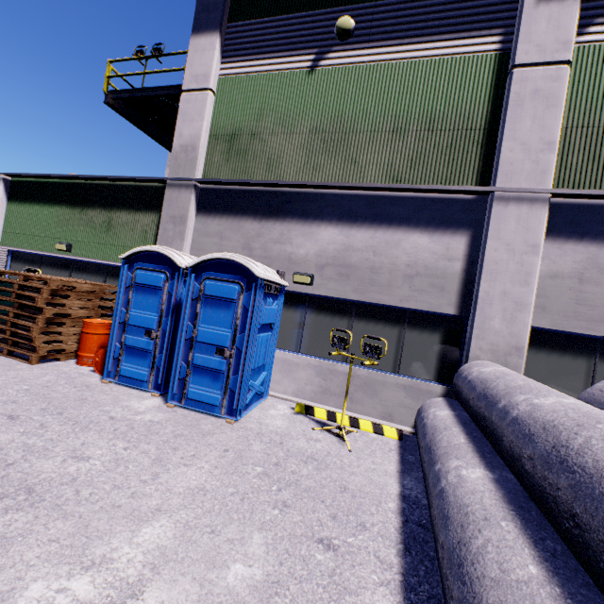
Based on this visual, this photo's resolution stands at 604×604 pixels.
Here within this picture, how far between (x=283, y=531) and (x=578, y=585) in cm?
229

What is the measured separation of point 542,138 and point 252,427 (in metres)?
7.64

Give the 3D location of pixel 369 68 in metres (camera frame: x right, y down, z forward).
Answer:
(1.58, -5.46, 7.06)

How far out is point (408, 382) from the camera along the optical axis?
6438mm

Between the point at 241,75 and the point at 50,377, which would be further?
the point at 241,75

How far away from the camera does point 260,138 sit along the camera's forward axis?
25.7 ft

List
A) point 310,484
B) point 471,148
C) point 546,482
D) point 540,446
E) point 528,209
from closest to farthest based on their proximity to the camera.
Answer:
point 546,482 → point 540,446 → point 310,484 → point 528,209 → point 471,148

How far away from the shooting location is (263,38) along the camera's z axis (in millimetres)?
7949

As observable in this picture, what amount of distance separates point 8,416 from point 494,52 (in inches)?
429

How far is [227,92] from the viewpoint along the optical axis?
8188 millimetres

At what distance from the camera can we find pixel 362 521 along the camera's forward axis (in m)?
3.35

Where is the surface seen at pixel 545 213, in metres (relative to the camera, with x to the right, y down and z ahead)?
(4.59, -1.66, 5.69)

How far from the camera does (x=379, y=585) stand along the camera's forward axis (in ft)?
8.48

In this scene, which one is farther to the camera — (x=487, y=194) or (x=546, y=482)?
(x=487, y=194)

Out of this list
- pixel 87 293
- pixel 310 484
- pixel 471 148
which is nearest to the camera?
pixel 310 484

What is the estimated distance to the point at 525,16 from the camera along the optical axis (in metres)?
5.97

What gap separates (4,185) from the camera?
10570 mm

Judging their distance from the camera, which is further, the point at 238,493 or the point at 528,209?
the point at 528,209

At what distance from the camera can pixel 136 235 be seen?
29.1 ft

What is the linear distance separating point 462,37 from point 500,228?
14.2 feet

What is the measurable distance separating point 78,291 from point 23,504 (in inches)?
228

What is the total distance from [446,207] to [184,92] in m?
7.67

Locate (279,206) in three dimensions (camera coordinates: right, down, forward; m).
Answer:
(-0.55, -2.40, 7.55)
